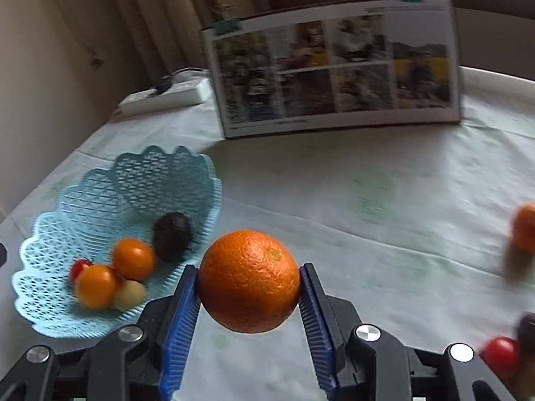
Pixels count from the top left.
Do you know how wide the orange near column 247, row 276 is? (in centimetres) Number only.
3.7

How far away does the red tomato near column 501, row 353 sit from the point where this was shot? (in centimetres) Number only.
11.8

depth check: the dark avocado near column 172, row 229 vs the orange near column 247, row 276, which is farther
dark avocado

